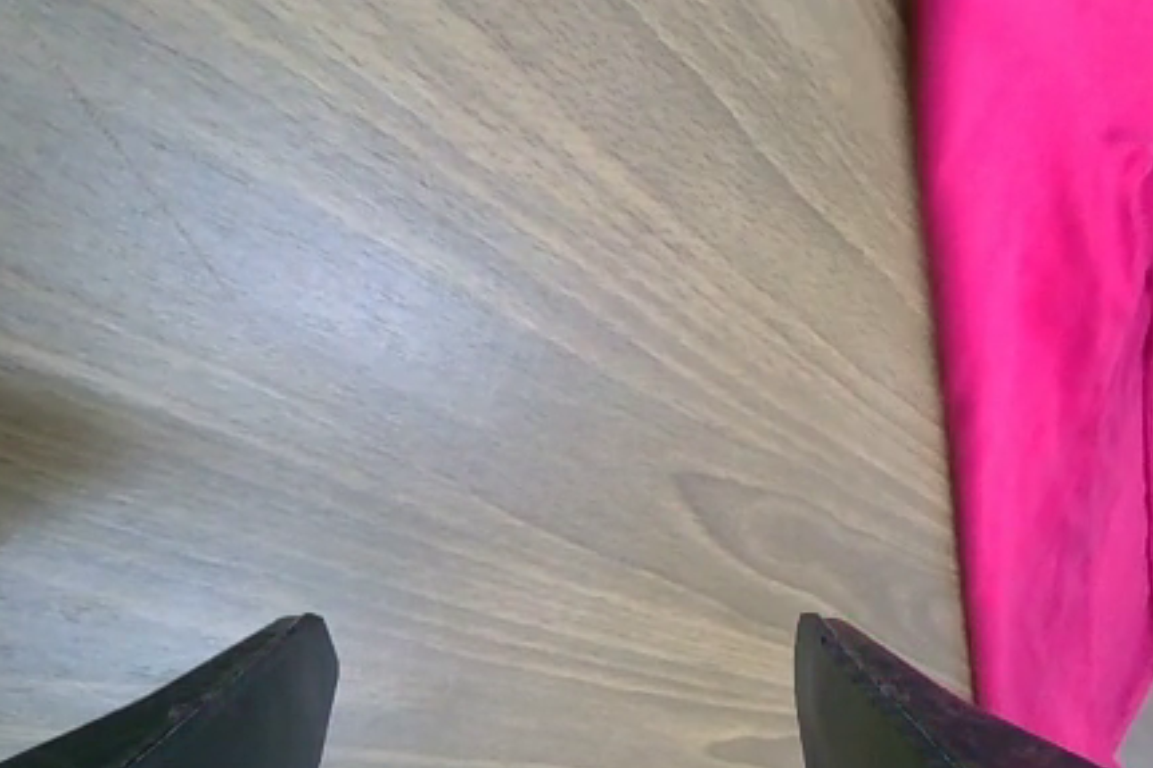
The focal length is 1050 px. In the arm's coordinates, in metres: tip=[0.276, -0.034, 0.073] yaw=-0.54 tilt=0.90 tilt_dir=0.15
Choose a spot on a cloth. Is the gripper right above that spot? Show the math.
Cloth: pixel (1087, 25)
Going straight down, the gripper lands at: (324, 517)
Gap right in the image ≈ 0.275 m
Gap up in the image ≈ 0.096 m
Image right, in the arm's axes = (cos(yaw), sin(yaw)) = (cos(-0.54), sin(-0.54)) = (0.858, -0.514)
Image up, in the arm's axes = (-sin(yaw), cos(yaw)) = (0.514, 0.858)
Move = gap right × image right + gap up × image up = 0.275 × (0.858, -0.514) + 0.096 × (0.514, 0.858) = (0.285, -0.059) m
Goal = tip + move = (0.276, -0.034) + (0.285, -0.059) = (0.561, -0.093) m
Length of the move = √(0.285² + (-0.059)²) = 0.291 m
Lined up (within 0.02 m)? 0.291 ≥ 0.02, so no
